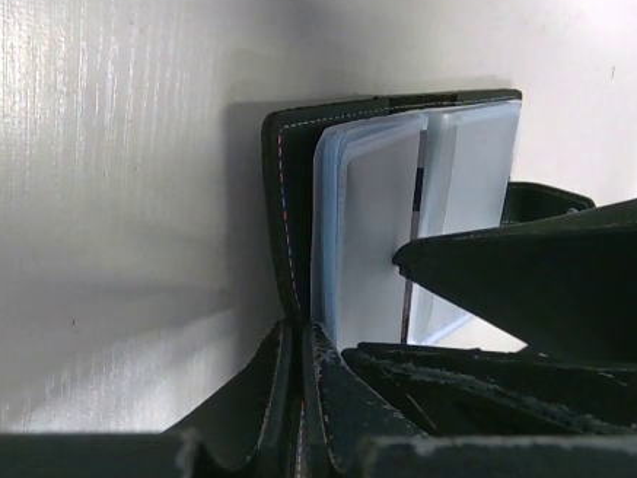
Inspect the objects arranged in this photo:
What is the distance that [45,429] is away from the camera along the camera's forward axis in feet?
0.397

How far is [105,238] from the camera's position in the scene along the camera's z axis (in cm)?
12.0

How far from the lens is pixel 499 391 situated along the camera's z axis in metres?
0.118

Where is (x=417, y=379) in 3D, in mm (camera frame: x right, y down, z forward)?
(22, 31, 127)

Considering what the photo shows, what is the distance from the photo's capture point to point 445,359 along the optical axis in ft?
0.421

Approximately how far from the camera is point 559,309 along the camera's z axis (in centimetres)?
16.2

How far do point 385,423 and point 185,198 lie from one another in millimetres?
75

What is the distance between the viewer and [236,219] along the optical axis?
147 mm

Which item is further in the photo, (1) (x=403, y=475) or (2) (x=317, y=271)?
(2) (x=317, y=271)

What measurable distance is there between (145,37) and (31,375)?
0.238ft

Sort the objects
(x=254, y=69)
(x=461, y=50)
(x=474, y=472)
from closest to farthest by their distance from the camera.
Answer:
(x=474, y=472)
(x=254, y=69)
(x=461, y=50)

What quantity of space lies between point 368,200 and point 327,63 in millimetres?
38

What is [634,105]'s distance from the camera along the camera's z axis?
390mm

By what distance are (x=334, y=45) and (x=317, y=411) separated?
105 millimetres

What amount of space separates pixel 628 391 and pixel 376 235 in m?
0.080

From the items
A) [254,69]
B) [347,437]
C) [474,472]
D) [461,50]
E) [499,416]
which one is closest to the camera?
[474,472]

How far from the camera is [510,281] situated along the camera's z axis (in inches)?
6.50

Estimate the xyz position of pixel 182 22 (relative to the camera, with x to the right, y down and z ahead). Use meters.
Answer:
(-0.028, -0.045, 0.121)

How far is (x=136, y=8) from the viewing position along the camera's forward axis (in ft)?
0.367

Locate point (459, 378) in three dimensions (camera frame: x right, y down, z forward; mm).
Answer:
(31, 30, 124)

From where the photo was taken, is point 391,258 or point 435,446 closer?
point 435,446

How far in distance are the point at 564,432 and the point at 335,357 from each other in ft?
0.148

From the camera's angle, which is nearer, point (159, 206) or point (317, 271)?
point (159, 206)
